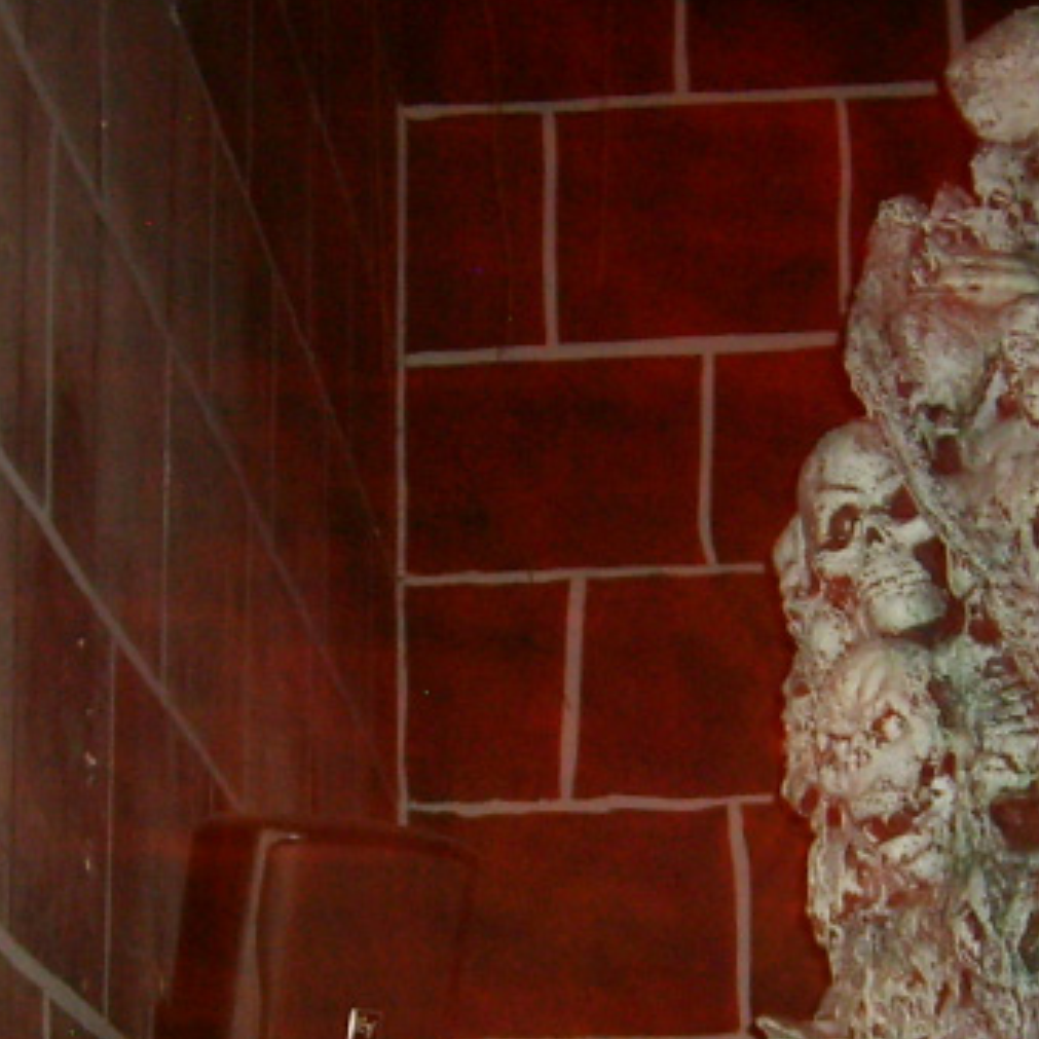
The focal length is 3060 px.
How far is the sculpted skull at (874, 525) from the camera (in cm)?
300.0
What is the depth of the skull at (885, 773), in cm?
295.0
